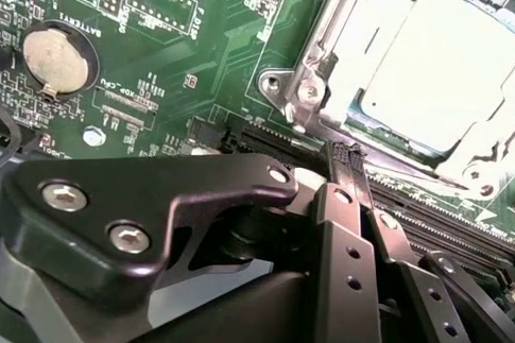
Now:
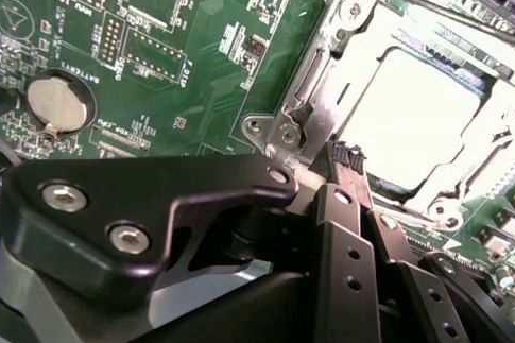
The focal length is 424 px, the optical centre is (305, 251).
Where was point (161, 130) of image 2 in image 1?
[170, 90]
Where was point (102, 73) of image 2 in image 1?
[104, 25]
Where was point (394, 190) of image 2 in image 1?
[425, 153]
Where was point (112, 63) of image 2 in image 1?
[115, 12]
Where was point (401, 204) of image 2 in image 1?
[433, 169]
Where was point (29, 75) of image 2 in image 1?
[24, 30]
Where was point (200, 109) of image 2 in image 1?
[212, 65]
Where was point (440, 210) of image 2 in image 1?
[475, 176]
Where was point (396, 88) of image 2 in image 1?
[431, 32]
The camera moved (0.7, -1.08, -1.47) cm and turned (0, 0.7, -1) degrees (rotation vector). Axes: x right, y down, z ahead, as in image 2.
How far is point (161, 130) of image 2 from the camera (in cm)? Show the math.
Match in image 1: (170, 90)
Lens distortion: small
Without the rotation = (170, 90) rotated by (0, -0.7, 1) degrees = (167, 87)
Parallax in y = 87 - 130 = -43 px
Pixels from centre = 87 - 251 = -164 px
Depth = (focal length * move down - pixels from centre * move ahead) / parallax = (424 * (-1.08) - (-164) * (-1.47)) / (-43) = (-457.92 - 241.08) / (-43) = -699 / (-43) = 16.3 cm
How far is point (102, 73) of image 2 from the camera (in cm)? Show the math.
Match in image 1: (104, 25)
Lens distortion: small
Without the rotation = (104, 25) rotated by (0, -0.7, 1) degrees = (102, 20)
Parallax in y = 20 - 73 = -53 px
Pixels from centre = 20 - 251 = -231 px
Depth = (focal length * move down - pixels from centre * move ahead) / parallax = (424 * (-1.08) - (-231) * (-1.47)) / (-53) = (-457.92 - 339.57) / (-53) = -797.49 / (-53) = 15.0 cm
